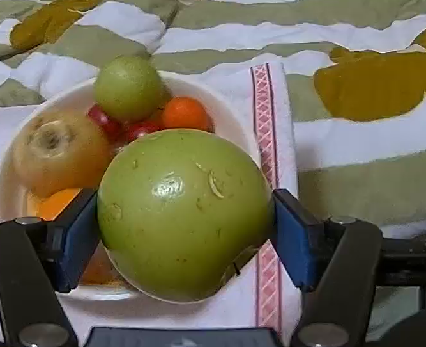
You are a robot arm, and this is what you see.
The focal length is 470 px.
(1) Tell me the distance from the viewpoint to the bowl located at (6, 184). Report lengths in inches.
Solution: Close to 13.4in.
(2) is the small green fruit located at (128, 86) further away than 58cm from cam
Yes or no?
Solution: no
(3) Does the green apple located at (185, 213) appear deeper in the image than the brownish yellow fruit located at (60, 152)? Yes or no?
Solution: no
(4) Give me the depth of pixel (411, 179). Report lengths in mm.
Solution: 479mm or so.
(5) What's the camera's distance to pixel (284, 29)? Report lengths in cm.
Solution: Close to 73.9cm.
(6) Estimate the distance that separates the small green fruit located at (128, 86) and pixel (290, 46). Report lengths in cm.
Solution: roughly 41.1cm
